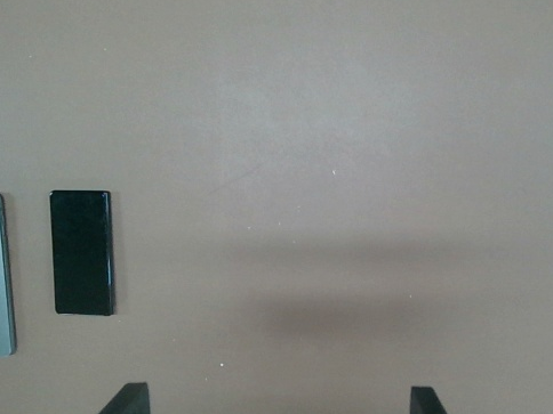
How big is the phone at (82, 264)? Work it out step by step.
Physical span ≈ 15.4 cm
Edges: (80, 191), (84, 314)
Span in the image = √((84 - 80)² + (314 - 191)²) = 123 px
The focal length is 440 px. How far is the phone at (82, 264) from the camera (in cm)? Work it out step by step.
Distance = focal length · physical span / span in the image = 440 · 15.4 / 123 = 55.1 cm
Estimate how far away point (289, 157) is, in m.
0.530
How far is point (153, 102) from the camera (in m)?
0.523
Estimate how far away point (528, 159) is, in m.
0.525
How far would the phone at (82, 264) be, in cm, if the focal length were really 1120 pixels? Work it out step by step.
Distance = focal length · physical span / span in the image = 1120 · 15.4 / 123 = 140.2 cm
